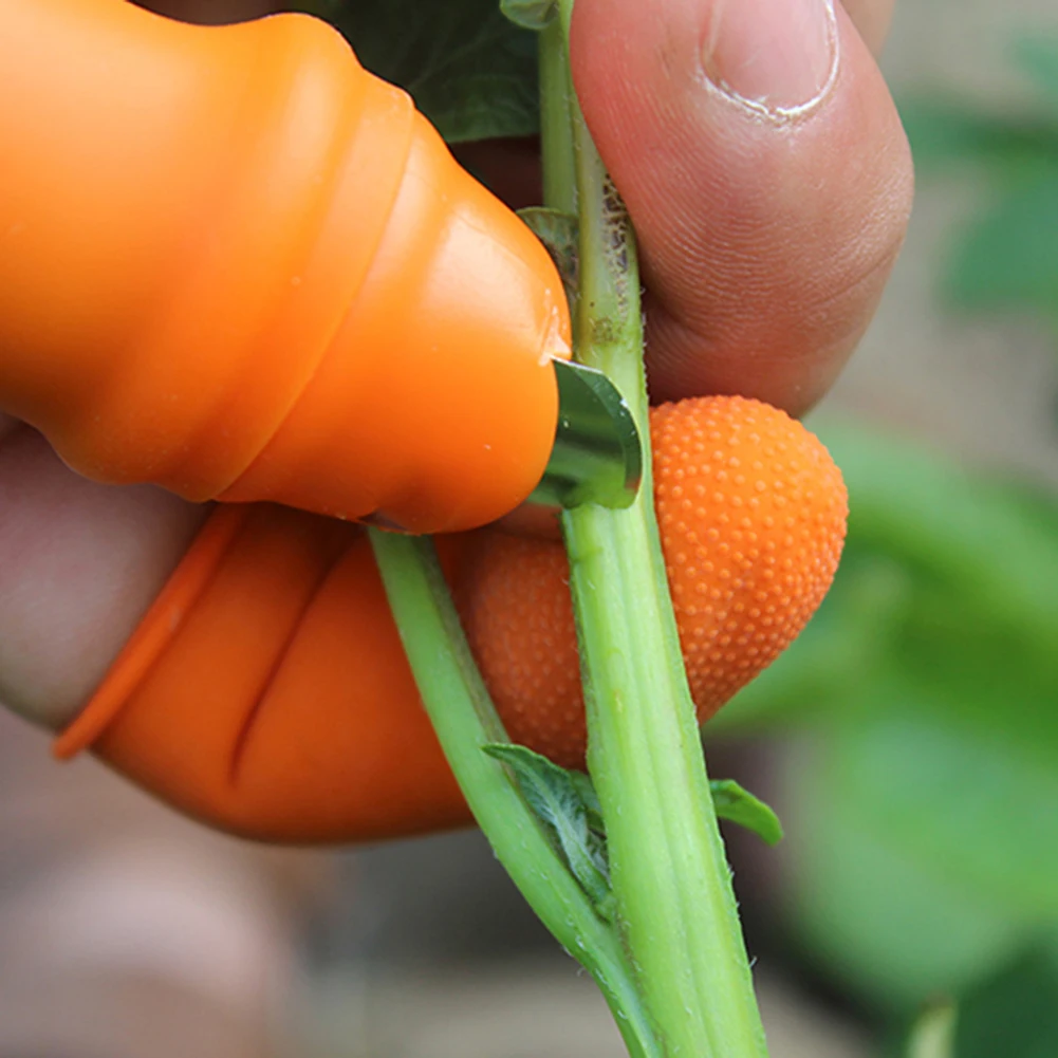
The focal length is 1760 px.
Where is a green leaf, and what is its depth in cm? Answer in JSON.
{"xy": [562, 817], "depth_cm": 11.8}
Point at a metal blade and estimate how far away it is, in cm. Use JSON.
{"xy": [591, 444], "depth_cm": 11.3}
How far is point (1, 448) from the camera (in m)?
0.145
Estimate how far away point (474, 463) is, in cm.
10.7
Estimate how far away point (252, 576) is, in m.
0.142
